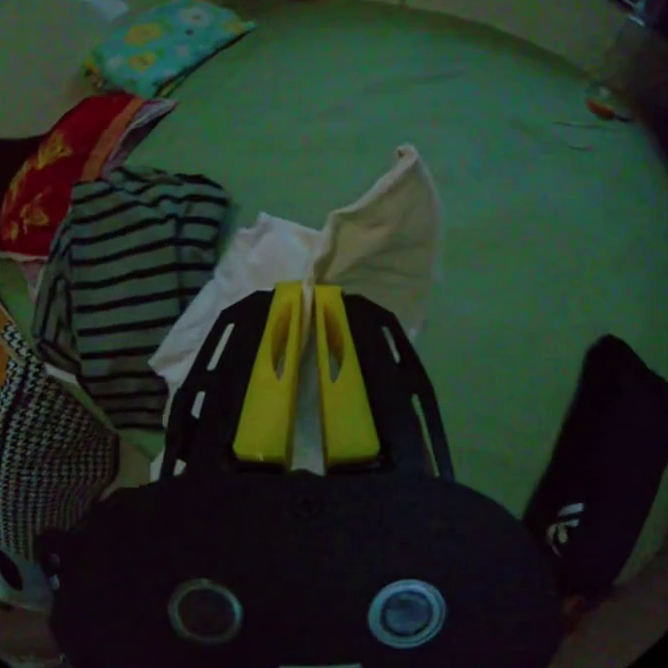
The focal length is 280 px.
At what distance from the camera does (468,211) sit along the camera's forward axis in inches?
15.44

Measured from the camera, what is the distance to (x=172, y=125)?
489 millimetres

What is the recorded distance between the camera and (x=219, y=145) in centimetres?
45.5

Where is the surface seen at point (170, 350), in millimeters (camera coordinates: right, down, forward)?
(-215, 27, 331)

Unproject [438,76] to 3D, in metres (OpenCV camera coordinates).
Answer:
(0.275, -0.618, 0.472)

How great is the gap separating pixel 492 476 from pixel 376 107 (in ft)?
2.230

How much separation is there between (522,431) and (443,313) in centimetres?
20.2

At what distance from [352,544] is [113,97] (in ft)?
3.238

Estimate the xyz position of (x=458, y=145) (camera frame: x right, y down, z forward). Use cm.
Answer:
(24.5, -34.8, 42.3)

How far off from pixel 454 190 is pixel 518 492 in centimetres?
47.4

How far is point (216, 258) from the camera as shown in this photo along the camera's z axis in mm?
401

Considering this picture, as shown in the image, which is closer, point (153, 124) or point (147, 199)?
point (147, 199)

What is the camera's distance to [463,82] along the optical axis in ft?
1.527

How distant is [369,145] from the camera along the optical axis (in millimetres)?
429

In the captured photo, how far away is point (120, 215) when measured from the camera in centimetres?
30.5

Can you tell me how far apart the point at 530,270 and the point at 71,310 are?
2.299ft

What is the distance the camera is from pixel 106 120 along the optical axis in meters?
0.418

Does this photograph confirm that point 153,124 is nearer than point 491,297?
No

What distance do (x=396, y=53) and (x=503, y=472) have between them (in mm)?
961

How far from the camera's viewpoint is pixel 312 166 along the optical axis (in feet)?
1.396
